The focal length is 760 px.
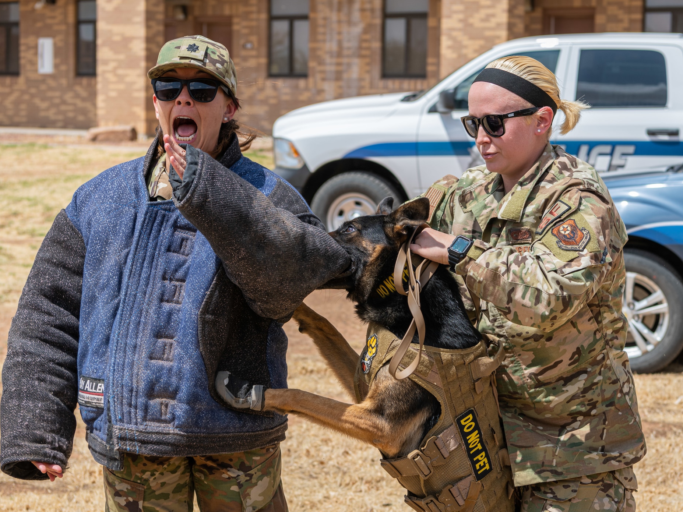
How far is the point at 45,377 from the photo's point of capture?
7.32 feet

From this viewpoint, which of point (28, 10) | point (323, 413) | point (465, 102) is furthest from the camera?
point (28, 10)

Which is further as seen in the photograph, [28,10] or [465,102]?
[28,10]

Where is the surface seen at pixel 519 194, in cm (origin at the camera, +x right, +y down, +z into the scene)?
(52, -18, 220)

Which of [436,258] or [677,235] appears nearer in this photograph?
[436,258]

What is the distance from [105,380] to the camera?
2.12 meters

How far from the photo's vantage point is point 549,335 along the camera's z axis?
219 cm

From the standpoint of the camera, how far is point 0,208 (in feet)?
37.3

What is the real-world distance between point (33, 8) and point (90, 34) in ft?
6.43

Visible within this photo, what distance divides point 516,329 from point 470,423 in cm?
31

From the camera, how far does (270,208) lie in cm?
197

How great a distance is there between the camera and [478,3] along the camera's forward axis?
16.3 metres

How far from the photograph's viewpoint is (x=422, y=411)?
2357 mm

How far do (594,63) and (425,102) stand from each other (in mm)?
1681

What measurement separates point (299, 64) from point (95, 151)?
6.93m

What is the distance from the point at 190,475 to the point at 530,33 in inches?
706

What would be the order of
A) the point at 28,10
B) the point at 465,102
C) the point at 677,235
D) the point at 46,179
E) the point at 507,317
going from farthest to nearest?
the point at 28,10 > the point at 46,179 > the point at 465,102 > the point at 677,235 > the point at 507,317

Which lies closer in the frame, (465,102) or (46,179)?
(465,102)

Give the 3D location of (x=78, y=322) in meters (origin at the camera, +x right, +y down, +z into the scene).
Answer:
(-0.80, 0.20, 2.30)

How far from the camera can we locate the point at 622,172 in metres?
6.07

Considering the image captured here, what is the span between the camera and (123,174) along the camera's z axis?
228 centimetres

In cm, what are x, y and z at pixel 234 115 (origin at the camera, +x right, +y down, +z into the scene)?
(-34, -45, 242)

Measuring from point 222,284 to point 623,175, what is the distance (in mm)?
4581
